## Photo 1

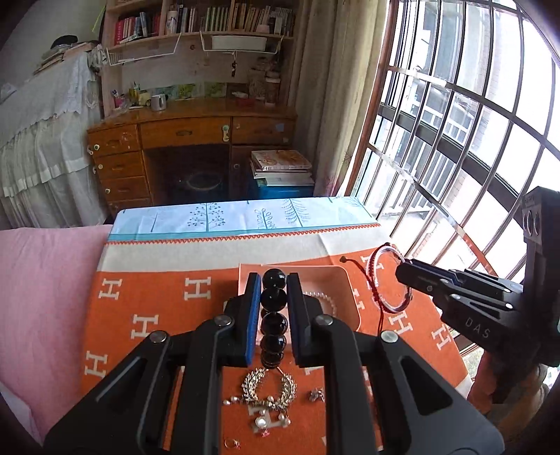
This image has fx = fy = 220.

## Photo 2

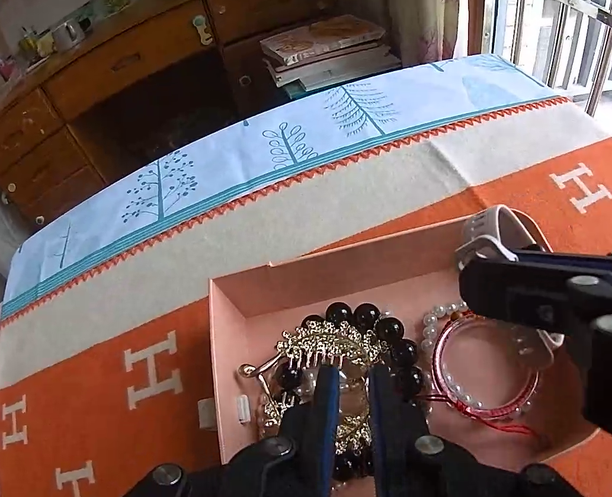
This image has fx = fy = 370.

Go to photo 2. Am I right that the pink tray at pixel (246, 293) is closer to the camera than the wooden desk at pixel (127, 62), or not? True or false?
True.
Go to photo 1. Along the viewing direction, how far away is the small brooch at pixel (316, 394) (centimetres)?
About 21.2 cm.
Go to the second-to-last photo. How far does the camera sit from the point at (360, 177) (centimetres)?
About 100.5 cm.
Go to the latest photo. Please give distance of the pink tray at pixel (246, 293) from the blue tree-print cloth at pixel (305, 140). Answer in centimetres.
About 17.9 cm.
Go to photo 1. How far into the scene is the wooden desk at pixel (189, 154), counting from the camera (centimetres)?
About 127.0 cm.
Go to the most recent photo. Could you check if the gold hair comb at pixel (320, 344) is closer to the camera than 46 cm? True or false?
True.
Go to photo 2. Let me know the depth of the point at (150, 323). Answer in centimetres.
About 24.3 cm.
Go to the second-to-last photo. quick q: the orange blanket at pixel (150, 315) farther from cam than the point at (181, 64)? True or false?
False.
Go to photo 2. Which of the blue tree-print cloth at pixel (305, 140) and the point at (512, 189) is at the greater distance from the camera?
The blue tree-print cloth at pixel (305, 140).
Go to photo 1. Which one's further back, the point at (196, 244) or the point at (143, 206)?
The point at (143, 206).
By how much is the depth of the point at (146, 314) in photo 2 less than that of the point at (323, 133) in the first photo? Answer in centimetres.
58.9 cm.
